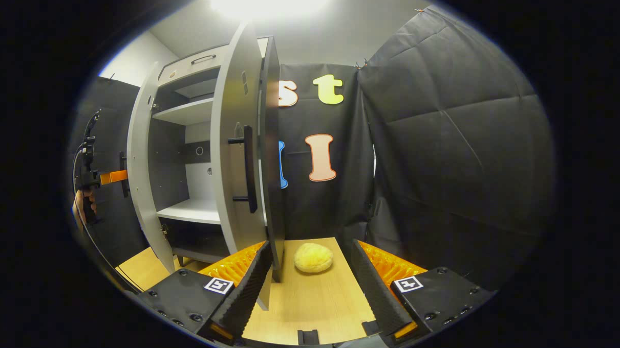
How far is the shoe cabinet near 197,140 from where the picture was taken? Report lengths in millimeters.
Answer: 662 mm
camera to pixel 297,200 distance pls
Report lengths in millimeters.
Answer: 988 mm
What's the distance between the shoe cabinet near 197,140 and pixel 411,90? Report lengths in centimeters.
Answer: 100.9 cm
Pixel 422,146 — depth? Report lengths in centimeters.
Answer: 51.1 cm
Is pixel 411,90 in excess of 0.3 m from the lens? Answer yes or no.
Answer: Yes
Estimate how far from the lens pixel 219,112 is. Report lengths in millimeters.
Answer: 178 mm
